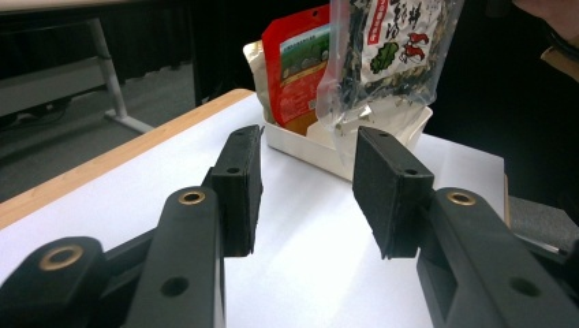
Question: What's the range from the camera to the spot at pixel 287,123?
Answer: 18.1 inches.

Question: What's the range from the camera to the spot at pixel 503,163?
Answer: 19.9 inches.

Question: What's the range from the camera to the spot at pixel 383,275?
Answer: 12.4 inches.

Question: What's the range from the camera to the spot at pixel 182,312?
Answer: 1.8 inches.

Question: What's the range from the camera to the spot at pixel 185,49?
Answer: 102.5 inches.

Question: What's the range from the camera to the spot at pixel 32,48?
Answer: 62.6 inches.

